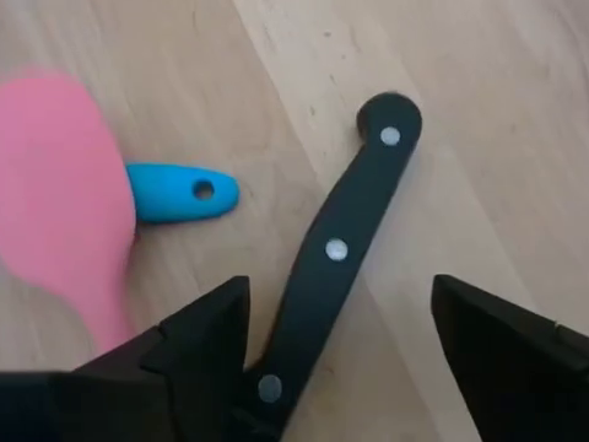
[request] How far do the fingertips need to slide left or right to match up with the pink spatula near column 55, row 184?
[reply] Left by 3.1 inches
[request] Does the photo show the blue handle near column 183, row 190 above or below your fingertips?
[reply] Above
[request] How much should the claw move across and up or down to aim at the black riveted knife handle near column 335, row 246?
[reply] Left by 0.1 inches; up by 0.5 inches
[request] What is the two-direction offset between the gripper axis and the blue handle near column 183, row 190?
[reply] Left by 1.8 inches; up by 0.9 inches
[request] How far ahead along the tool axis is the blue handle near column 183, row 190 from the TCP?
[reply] 0.7 inches
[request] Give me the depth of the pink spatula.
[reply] 4.2 inches
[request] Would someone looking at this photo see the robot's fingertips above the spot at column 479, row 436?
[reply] Yes
